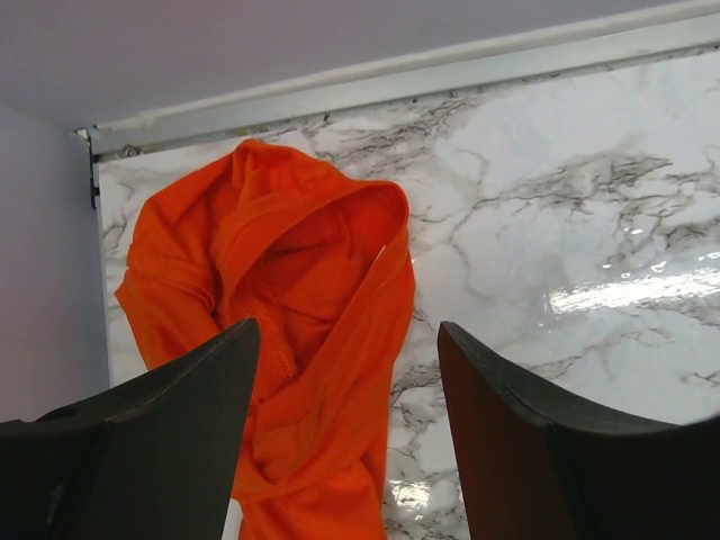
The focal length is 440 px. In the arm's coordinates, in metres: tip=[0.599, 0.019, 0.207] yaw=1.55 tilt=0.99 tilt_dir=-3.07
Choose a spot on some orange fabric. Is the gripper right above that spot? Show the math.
Orange fabric: pixel (268, 236)
Where the gripper would land: (386, 327)
Gap right in the image ~ -0.063 m
Gap up in the image ~ 0.053 m
Image right, in the arm's axes = (cos(yaw), sin(yaw)) = (cos(1.55), sin(1.55)) = (0.021, 1.000)
Image up, in the arm's axes = (-sin(yaw), cos(yaw)) = (-1.000, 0.021)
Move = gap right * image right + gap up * image up = -0.063 * (0.021, 1.000) + 0.053 * (-1.000, 0.021) = (-0.054, -0.062) m
Target = tip + move = (0.599, 0.019) + (-0.054, -0.062) = (0.545, -0.043) m
Distance to move = sqrt((-0.054)**2 + (-0.062)**2) = 0.082 m
Lined up (within 0.02 m)? 0.082 >= 0.02, so no
